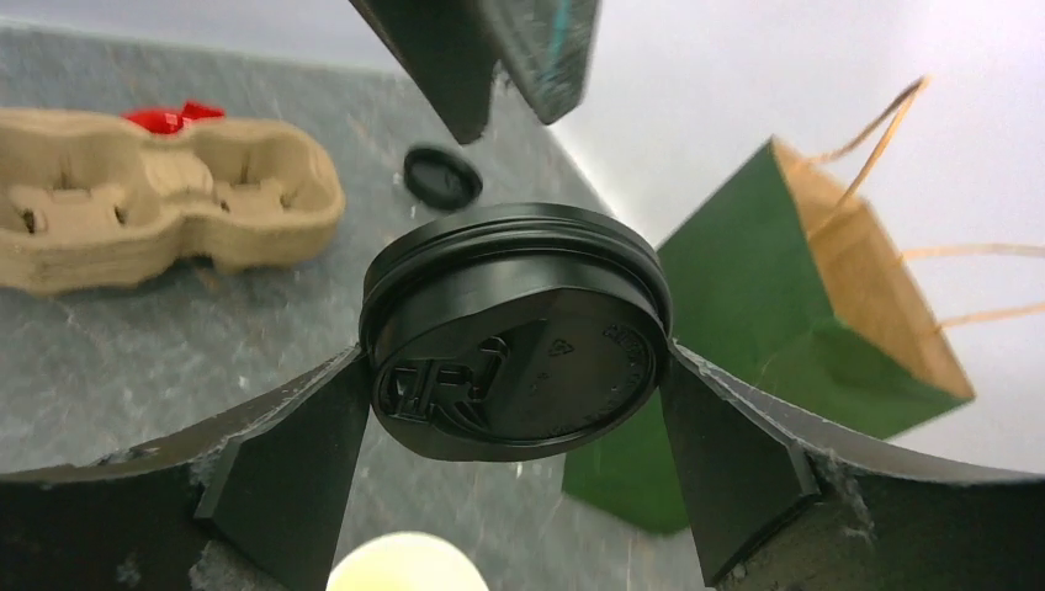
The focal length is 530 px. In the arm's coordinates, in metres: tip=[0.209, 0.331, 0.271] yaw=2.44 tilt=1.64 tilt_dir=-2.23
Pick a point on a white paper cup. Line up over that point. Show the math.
White paper cup: at (408, 560)
Going straight down, the gripper lands at: (514, 357)
Error right in the image ≈ 0.030 m (measured parallel to the ground, though from here the point appears left of the landing spot)
Error up in the image ≈ -0.007 m
Image right, in the arm's axes = (cos(yaw), sin(yaw)) = (cos(2.44), sin(2.44)) = (-0.764, 0.645)
Image up, in the arm's axes = (-sin(yaw), cos(yaw)) = (-0.645, -0.764)
Move = error right · image right + error up · image up = 0.030 · (-0.764, 0.645) + (-0.007) · (-0.645, -0.764) = (-0.018, 0.025) m
New position = tip + move = (0.209, 0.331) + (-0.018, 0.025) = (0.191, 0.356) m
Length of the move = √((-0.018)² + 0.025²) = 0.031 m
Lined up to begin with (within 0.02 m)? 0.031 ≥ 0.02, so no
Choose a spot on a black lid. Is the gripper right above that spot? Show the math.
Black lid: at (516, 314)
Going straight down, the gripper lands at: (514, 357)
Error right in the image ≈ -0.016 m
Error up in the image ≈ -0.015 m (measured parallel to the ground, though from here the point appears above the landing spot)
Image right, in the arm's axes = (cos(yaw), sin(yaw)) = (cos(2.44), sin(2.44)) = (-0.764, 0.645)
Image up, in the arm's axes = (-sin(yaw), cos(yaw)) = (-0.645, -0.764)
Move = error right · image right + error up · image up = -0.016 · (-0.764, 0.645) + (-0.015) · (-0.645, -0.764) = (0.022, 0.001) m
New position = tip + move = (0.209, 0.331) + (0.022, 0.001) = (0.231, 0.332) m
Length of the move = √(0.022² + 0.001²) = 0.022 m
Lined up (within 0.02 m)? 0.022 ≥ 0.02, so no
